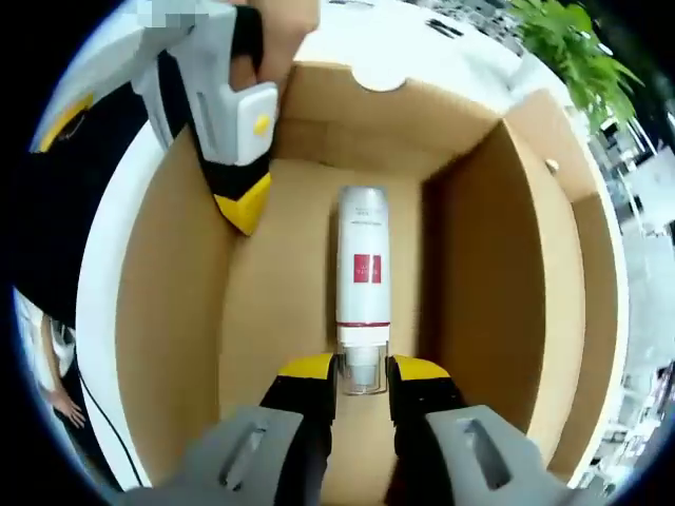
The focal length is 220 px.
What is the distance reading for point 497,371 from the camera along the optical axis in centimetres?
7.9

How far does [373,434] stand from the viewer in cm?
11.7

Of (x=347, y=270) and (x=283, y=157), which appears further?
(x=283, y=157)

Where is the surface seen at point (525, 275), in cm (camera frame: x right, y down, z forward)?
(7.7, 0.9, 7.7)

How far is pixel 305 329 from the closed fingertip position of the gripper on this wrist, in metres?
0.043

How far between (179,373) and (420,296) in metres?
0.155

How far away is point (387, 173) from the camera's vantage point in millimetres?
163

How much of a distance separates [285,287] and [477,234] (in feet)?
0.407

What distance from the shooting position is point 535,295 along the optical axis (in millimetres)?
69

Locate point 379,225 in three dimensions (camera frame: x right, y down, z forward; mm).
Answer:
(15, -19, 130)

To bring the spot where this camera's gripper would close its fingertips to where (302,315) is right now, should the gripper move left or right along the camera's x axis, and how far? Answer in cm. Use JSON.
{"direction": "left", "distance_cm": 4.4}

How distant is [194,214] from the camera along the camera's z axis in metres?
0.087

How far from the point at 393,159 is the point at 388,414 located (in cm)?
17.8

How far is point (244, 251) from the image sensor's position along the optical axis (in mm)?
140

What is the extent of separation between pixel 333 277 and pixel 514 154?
0.134 m

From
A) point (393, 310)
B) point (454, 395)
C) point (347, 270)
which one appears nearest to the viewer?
point (454, 395)

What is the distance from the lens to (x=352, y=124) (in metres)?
0.118

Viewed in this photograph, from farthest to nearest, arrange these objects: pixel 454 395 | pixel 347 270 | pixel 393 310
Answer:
pixel 393 310 > pixel 347 270 > pixel 454 395

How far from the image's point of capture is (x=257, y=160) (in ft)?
0.292

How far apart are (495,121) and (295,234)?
149 millimetres

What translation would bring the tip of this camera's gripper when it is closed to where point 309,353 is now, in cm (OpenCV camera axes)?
(-3.9, 0.6, 0.1)

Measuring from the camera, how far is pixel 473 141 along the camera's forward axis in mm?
111

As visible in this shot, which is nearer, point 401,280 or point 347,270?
point 347,270

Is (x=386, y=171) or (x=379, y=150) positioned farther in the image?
(x=386, y=171)

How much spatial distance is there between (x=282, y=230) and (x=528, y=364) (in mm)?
161

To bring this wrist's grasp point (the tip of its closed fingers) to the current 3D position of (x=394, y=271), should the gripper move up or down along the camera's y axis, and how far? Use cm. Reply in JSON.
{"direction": "up", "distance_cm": 4.5}

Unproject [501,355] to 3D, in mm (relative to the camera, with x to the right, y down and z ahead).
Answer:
(70, 47, 80)
